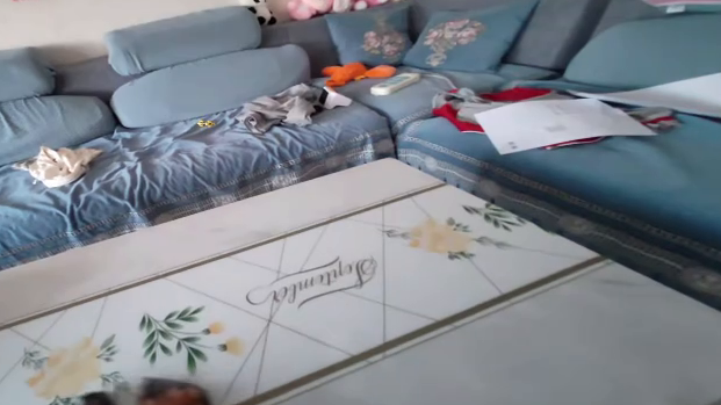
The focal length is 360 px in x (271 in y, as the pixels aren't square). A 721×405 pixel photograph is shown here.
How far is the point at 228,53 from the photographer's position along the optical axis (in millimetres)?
1289

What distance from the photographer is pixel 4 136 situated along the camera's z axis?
951 millimetres

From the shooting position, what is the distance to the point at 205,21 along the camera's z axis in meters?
1.187

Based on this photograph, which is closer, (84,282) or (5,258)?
(84,282)

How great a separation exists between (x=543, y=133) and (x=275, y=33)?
3.763 feet

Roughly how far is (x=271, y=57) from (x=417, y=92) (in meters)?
0.612

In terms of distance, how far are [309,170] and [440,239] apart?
59.7cm

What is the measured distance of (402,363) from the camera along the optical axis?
49.6 centimetres

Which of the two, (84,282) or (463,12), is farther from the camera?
(463,12)

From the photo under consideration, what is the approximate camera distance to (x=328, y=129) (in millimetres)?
1180

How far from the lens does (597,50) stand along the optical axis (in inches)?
55.31

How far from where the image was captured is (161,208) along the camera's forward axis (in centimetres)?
95.3

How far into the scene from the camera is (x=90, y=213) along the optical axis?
840 millimetres

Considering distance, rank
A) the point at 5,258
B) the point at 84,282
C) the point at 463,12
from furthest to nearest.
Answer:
the point at 463,12, the point at 5,258, the point at 84,282

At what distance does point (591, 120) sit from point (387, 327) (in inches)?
35.71

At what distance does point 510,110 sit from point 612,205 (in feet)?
1.254

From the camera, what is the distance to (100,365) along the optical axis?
1.436 feet

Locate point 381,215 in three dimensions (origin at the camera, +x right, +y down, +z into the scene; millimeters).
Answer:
(29, 29, 731)

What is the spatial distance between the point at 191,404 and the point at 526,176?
0.970 meters

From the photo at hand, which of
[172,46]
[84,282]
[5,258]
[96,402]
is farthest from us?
[172,46]

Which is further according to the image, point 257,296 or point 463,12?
point 463,12

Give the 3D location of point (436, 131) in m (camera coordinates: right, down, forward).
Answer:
(0.210, -0.289, 1.206)

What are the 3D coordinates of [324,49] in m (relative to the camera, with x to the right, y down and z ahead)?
(-0.156, -0.930, 1.613)
